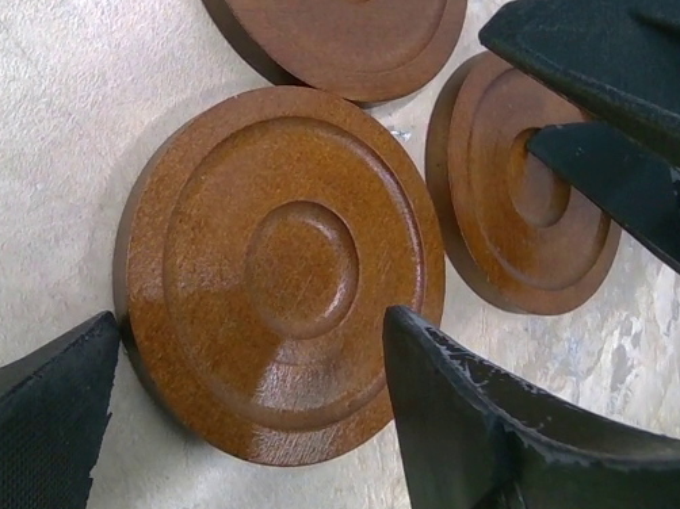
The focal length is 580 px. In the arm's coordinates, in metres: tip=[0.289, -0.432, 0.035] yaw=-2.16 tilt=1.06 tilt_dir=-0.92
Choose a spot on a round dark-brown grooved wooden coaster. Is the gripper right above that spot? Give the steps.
Round dark-brown grooved wooden coaster: pixel (279, 270)
Spot straight below the gripper: (234, 318)
Error right in the image ≈ 0.015 m
Error up in the image ≈ 0.014 m
Image right, in the arm's axes = (cos(yaw), sin(yaw)) = (cos(-2.16), sin(-2.16)) = (-0.556, -0.831)
Image up, in the arm's axes = (-sin(yaw), cos(yaw)) = (0.831, -0.556)
Move = error right × image right + error up × image up = 0.015 × (-0.556, -0.831) + 0.014 × (0.831, -0.556) = (0.003, -0.020) m
Target = tip + move = (0.289, -0.432) + (0.003, -0.020) = (0.292, -0.452) m
Distance to move = √(0.003² + (-0.020)²) = 0.02022 m
Lined up (within 0.02 m)? 0.02022 ≥ 0.02, so no
